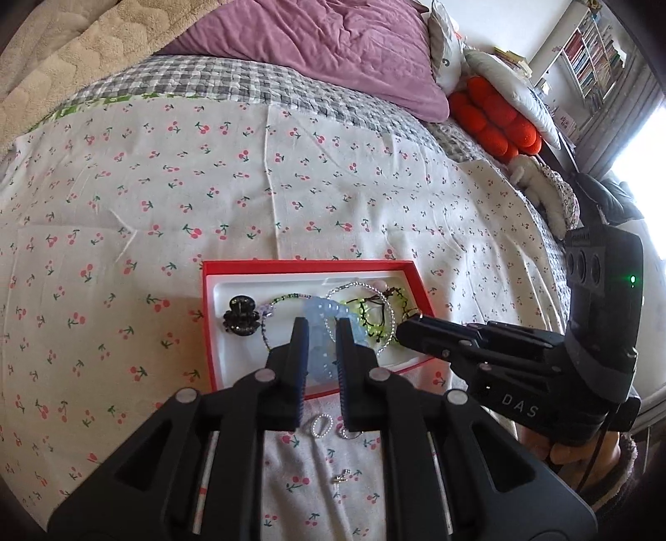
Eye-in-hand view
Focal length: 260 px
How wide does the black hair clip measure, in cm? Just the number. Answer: 2.2
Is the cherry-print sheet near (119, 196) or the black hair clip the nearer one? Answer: black hair clip
